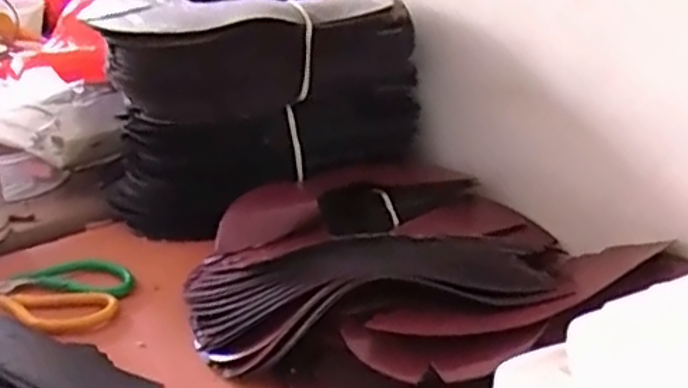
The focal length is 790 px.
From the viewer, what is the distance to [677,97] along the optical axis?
25.17 inches

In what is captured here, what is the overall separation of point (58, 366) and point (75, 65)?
1.422 feet

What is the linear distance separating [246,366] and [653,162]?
1.230ft

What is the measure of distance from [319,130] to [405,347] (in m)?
0.291

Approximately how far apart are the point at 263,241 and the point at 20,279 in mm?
222

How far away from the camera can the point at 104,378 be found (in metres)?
0.549

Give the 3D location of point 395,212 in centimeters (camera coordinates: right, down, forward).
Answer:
(4.7, 1.7, 73.3)

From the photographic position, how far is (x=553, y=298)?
57.4 centimetres

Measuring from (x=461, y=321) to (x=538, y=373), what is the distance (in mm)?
95

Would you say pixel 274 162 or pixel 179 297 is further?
pixel 274 162

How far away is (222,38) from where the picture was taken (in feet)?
2.195

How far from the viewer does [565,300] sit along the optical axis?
574 millimetres

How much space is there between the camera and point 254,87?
0.713 metres

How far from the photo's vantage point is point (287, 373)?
22.25 inches

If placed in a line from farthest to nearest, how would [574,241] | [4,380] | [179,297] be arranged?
1. [574,241]
2. [179,297]
3. [4,380]

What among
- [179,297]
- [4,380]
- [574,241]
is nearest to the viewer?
[4,380]

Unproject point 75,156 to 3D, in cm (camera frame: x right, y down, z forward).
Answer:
(-28.0, -3.9, 81.0)

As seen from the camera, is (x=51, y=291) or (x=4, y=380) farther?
(x=51, y=291)

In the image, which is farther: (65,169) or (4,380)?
(65,169)

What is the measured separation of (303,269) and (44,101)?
371 mm

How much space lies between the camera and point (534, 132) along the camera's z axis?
0.783 meters

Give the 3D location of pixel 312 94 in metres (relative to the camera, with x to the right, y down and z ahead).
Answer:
(-0.030, -0.094, 0.746)

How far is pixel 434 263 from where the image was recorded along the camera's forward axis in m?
0.575
